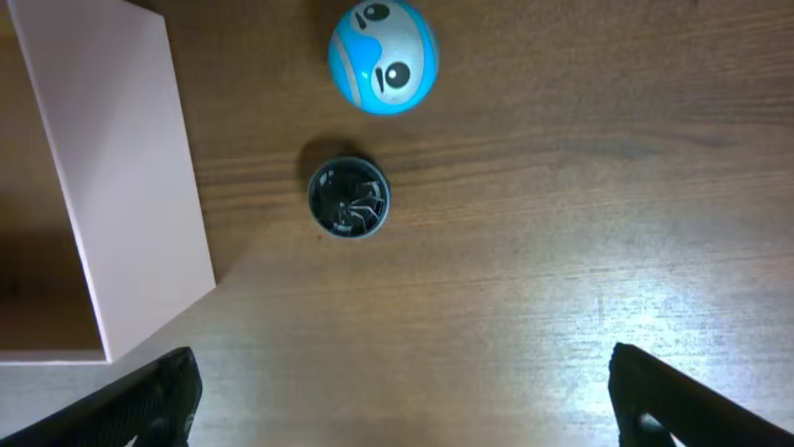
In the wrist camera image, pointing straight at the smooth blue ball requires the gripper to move up.
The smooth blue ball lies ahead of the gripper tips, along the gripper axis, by 139 mm.
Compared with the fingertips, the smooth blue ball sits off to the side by 5 mm left.
